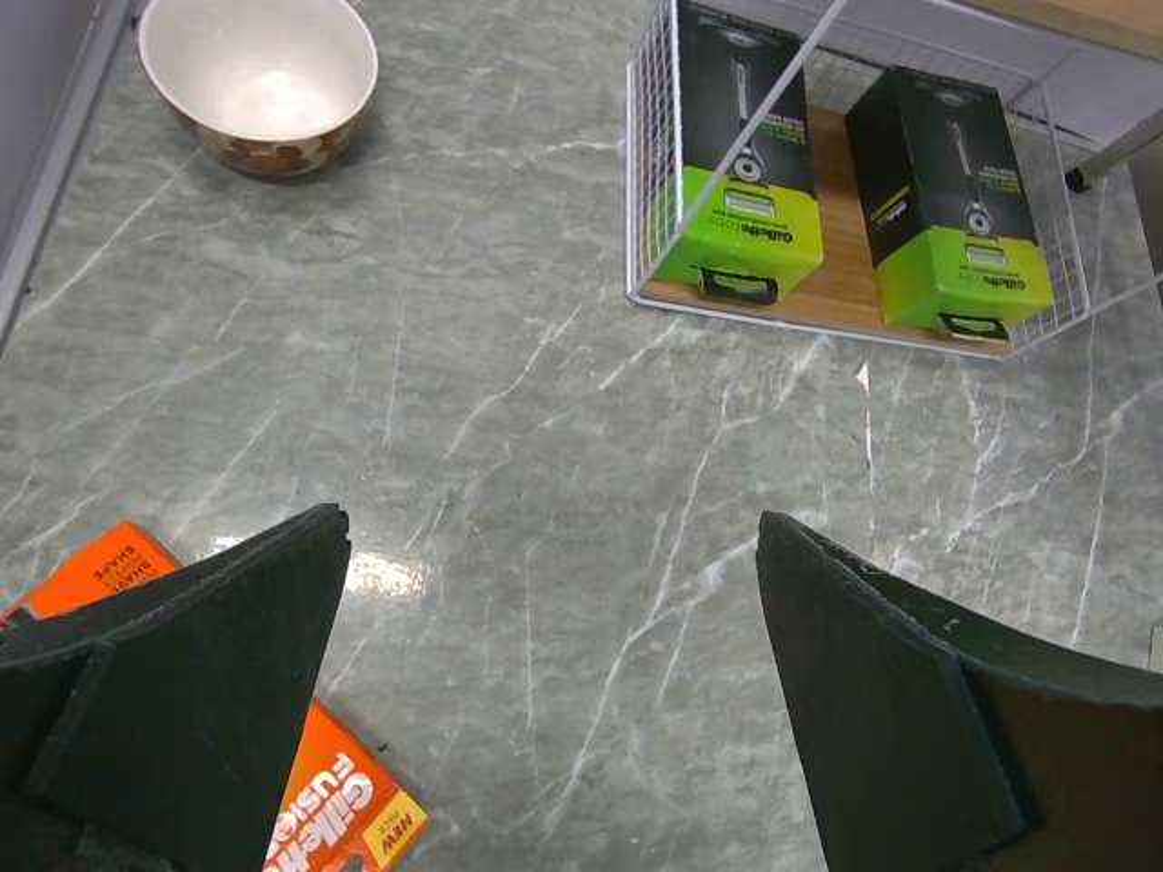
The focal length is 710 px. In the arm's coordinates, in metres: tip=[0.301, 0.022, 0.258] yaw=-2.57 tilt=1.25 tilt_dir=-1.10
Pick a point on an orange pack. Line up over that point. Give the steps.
Orange pack: pixel (346, 812)
Spot straight below the gripper: (438, 631)
Error right in the picture ≈ -0.037 m
Error up in the picture ≈ -0.083 m
Picture right, in the arm's axes = (cos(yaw), sin(yaw)) = (cos(-2.57), sin(-2.57)) = (-0.841, -0.541)
Picture up, in the arm's axes = (-sin(yaw), cos(yaw)) = (0.541, -0.841)
Move = error right * picture right + error up * picture up = -0.037 * (-0.841, -0.541) + (-0.083) * (0.541, -0.841) = (-0.014, 0.090) m
Target = tip + move = (0.301, 0.022) + (-0.014, 0.090) = (0.287, 0.112) m
Distance to move = sqrt((-0.014)^2 + 0.090^2) = 0.091 m
Lined up before the move (within 0.02 m)? 0.091 >= 0.02, so no
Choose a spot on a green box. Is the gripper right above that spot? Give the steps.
Green box: pixel (958, 262)
Spot straight below the gripper: (438, 631)
Error right in the picture ≈ 0.312 m
Error up in the picture ≈ 0.241 m
Picture right, in the arm's axes = (cos(yaw), sin(yaw)) = (cos(-2.57), sin(-2.57)) = (-0.841, -0.541)
Picture up, in the arm's axes = (-sin(yaw), cos(yaw)) = (0.541, -0.841)
Move = error right * picture right + error up * picture up = 0.312 * (-0.841, -0.541) + 0.241 * (0.541, -0.841) = (-0.132, -0.371) m
Target = tip + move = (0.301, 0.022) + (-0.132, -0.371) = (0.169, -0.349) m
Distance to move = sqrt((-0.132)^2 + (-0.371)^2) = 0.394 m
Lined up (within 0.02 m)? 0.394 >= 0.02, so no
